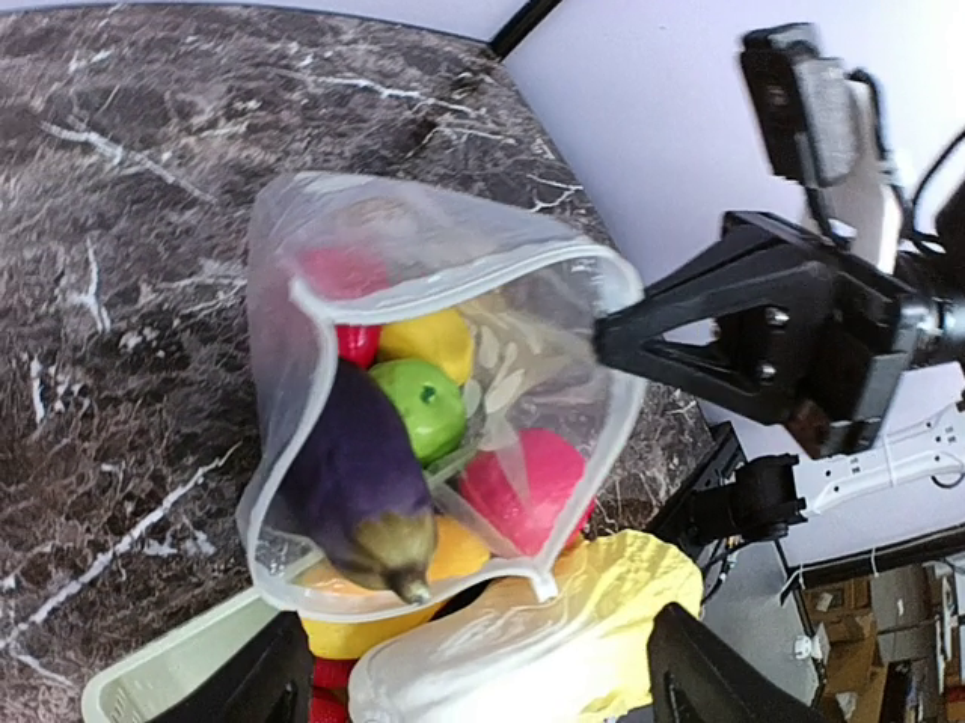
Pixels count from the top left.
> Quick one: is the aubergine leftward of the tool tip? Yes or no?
Yes.
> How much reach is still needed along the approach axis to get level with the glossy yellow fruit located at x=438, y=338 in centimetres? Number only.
27.4
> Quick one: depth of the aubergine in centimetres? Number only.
19.5
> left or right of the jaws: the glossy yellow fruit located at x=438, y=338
left
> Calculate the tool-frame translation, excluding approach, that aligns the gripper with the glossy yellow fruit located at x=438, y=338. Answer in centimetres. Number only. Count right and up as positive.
[-2.6, -4.3]
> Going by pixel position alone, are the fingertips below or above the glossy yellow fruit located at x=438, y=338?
Below.
